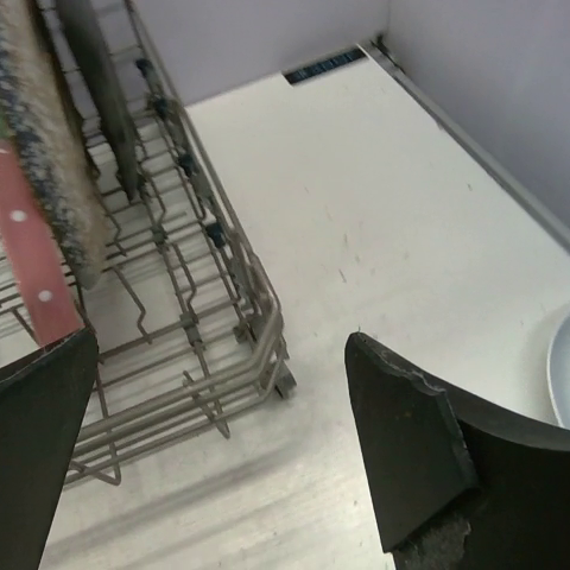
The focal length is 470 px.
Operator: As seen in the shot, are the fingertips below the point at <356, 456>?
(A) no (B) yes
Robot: A
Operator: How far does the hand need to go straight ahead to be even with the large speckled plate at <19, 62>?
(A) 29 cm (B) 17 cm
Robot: B
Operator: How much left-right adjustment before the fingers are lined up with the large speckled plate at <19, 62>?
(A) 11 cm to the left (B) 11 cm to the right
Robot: A
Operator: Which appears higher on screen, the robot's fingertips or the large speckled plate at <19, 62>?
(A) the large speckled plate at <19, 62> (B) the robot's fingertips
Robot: A
